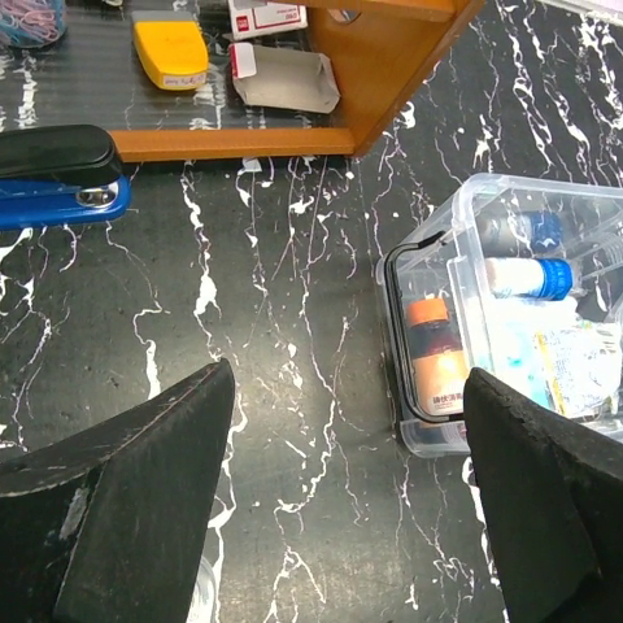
Which side of the photo, bottom or top, should a crop start from so that the orange bottle at pixel column 440, row 366 disappears before the blue stapler at pixel column 42, row 175?
bottom
To keep the orange bottle at pixel column 440, row 366 in the shot while discarding one half, right or left, which half goes?
left
If the medicine kit at pixel column 578, row 291 were moved slightly rightward in the frame, would it get farther from the orange bottle at pixel column 440, row 366 in the image?
yes
With the photo rotated by two full turns, is the blue stapler at pixel column 42, row 175 to the right or left of the medicine kit at pixel column 578, row 291?
left
